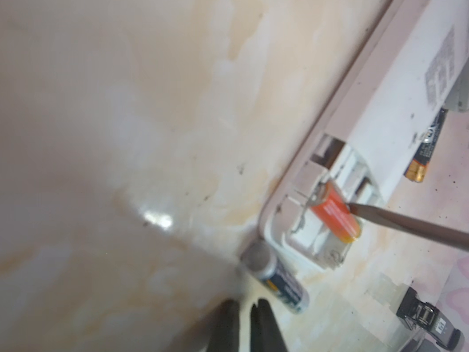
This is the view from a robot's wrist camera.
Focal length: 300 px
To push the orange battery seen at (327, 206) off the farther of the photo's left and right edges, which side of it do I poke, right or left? Right
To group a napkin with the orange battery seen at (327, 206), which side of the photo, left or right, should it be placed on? Right
